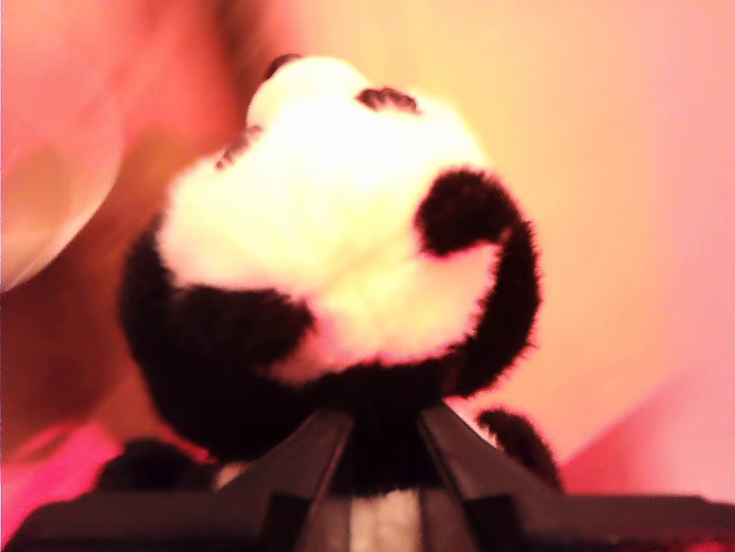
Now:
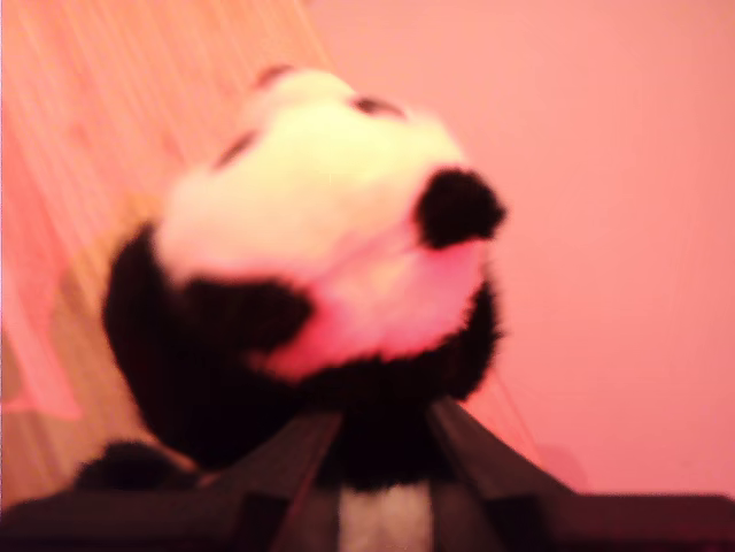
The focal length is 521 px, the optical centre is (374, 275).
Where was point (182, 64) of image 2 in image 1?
out of view
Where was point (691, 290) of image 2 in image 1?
out of view
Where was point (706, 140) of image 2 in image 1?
out of view
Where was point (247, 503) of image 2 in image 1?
on the gripper
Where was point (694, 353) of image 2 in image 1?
out of view
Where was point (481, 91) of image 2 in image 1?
out of view
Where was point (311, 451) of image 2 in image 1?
on the gripper
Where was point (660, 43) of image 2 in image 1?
out of view
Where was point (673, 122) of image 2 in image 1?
out of view
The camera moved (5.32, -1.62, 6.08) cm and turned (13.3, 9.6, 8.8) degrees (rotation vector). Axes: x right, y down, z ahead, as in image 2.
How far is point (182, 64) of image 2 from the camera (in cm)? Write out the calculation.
Match in image 1: out of view, so can't triangulate
Estimated depth ≈ 29.8 cm
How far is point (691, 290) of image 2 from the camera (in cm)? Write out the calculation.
Match in image 1: out of view, so can't triangulate
Estimated depth ≈ 40.9 cm
